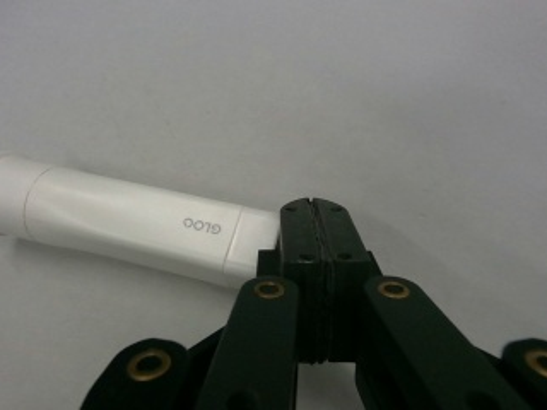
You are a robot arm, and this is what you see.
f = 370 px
Of the point at (284, 304) and the point at (421, 91), the one sitting further away is the point at (421, 91).
Of the point at (376, 99) and the point at (158, 33), the one sitting further away is the point at (158, 33).
Of the point at (120, 241) and the point at (376, 52), the one sitting further away is the point at (376, 52).
The point at (402, 89) is at a depth of 14.3cm.
